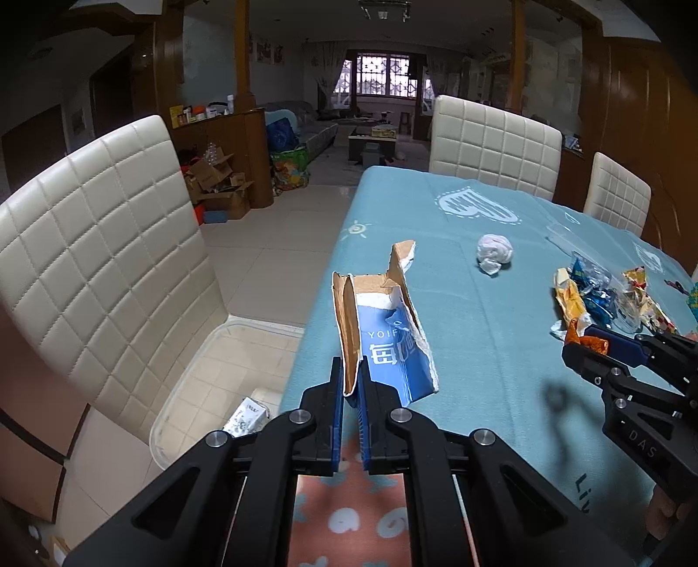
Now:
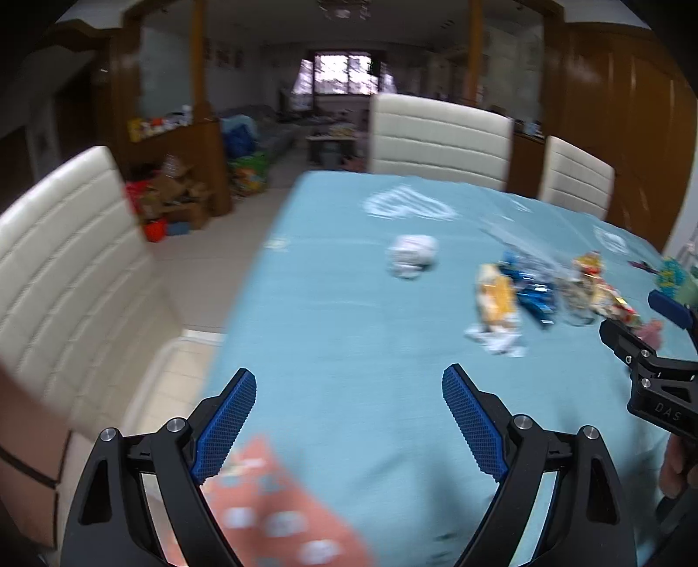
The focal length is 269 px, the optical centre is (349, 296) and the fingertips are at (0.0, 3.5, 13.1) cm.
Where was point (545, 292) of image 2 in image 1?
[607, 299]
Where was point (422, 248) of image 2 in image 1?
[504, 247]
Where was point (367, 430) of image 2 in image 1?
[479, 417]
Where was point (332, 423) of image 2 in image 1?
[445, 409]
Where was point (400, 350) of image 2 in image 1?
[495, 341]
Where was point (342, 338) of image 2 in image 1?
[442, 326]
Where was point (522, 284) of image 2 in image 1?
[590, 290]
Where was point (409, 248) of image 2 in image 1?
[495, 246]
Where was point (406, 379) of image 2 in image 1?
[507, 369]
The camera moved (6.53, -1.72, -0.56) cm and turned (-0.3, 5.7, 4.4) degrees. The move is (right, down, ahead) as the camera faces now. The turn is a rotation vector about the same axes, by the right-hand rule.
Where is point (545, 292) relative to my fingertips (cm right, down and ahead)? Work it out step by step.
In image 1: (607, 299)
Lens distortion: too large to triangulate
Depth ≈ 24.3 cm
Right of the camera ≈ 22.0 cm
Down from the camera ≈ -0.4 cm
From the fingertips = (right, down, depth) - fingertips = (22.0, -0.4, 24.3) - (0.0, 3.5, 13.1) = (22.0, -3.9, 11.2) cm
If I closed now, would that point be between the fingertips? no
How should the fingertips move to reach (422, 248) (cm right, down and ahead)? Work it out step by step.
In image 1: (504, 247)
Lens distortion: too large to triangulate
Depth ≈ 28.9 cm
Right of the camera ≈ 8.2 cm
Down from the camera ≈ -5.4 cm
From the fingertips = (right, down, depth) - fingertips = (8.2, -5.4, 28.9) - (0.0, 3.5, 13.1) = (8.2, -8.9, 15.8) cm
If I closed now, would that point be between the fingertips? no
